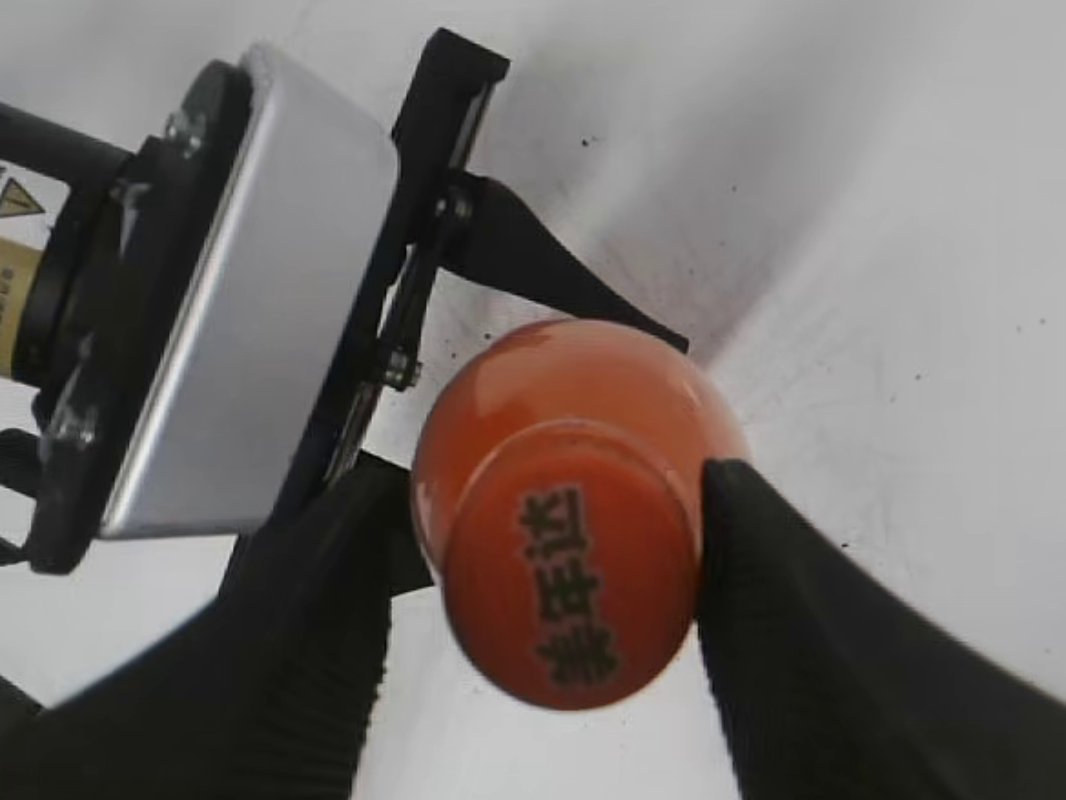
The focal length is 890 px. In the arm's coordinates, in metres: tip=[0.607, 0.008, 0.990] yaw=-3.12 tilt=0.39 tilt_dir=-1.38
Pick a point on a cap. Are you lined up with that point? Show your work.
Cap: pixel (569, 567)
Where the gripper would land: (545, 537)
Gap right in the picture ≈ 0.004 m
Gap up in the picture ≈ 0.002 m
Picture right, in the arm's axes = (cos(yaw), sin(yaw)) = (cos(-3.12), sin(-3.12)) = (-1.000, -0.022)
Picture up, in the arm's axes = (-sin(yaw), cos(yaw)) = (0.022, -1.000)
Move = gap right × picture right + gap up × picture up = 0.004 × (-1.000, -0.022) + 0.002 × (0.022, -1.000) = (-0.004, -0.002) m
New position = tip + move = (0.607, 0.008) + (-0.004, -0.002) = (0.603, 0.006) m
Length of the move = √((-0.004)² + (-0.002)²) = 0.004 m
Lined up (within 0.02 m)? 0.004 < 0.02, so yes
